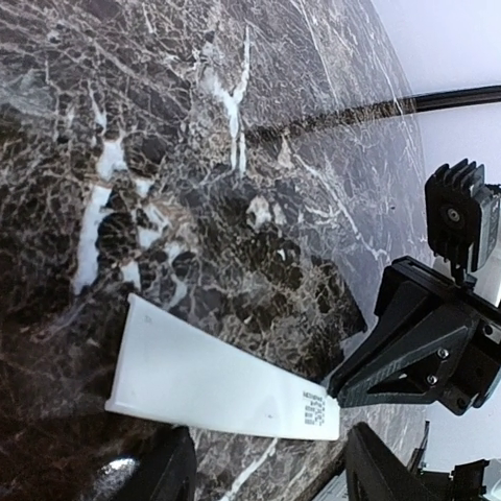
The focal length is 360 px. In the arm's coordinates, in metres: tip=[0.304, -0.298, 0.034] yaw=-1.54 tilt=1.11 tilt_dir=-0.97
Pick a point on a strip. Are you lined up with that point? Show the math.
Strip: at (214, 379)
Spot straight below the gripper: (213, 427)
Error right in the image ≈ 0.001 m
Error up in the image ≈ 0.016 m
Image right, in the arm's axes = (cos(yaw), sin(yaw)) = (cos(-1.54), sin(-1.54)) = (0.031, -1.000)
Image up, in the arm's axes = (-sin(yaw), cos(yaw)) = (1.000, 0.031)
Move = error right · image right + error up · image up = 0.001 · (0.031, -1.000) + 0.016 · (1.000, 0.031) = (0.016, -0.001) m
Target = tip + move = (0.304, -0.298) + (0.016, -0.001) = (0.320, -0.299) m
Length of the move = √(0.016² + (-0.001)²) = 0.016 m
Lined up (within 0.02 m)? 0.016 < 0.02, so yes
